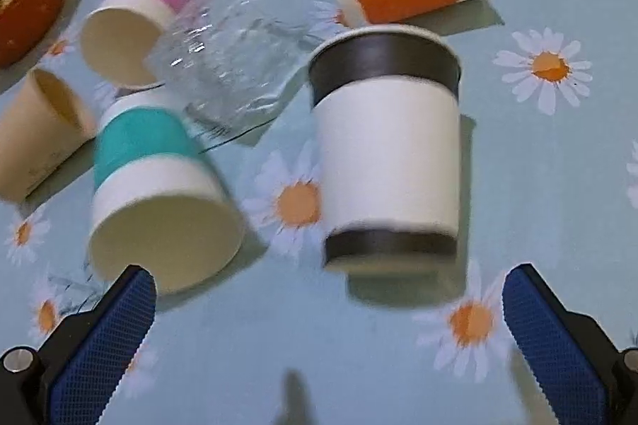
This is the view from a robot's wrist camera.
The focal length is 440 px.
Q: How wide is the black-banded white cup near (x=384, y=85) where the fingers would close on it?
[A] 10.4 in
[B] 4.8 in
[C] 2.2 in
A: C
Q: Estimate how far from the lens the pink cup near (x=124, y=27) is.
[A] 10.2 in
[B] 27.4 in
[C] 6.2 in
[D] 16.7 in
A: A
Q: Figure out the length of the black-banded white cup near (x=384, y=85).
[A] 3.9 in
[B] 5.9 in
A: A
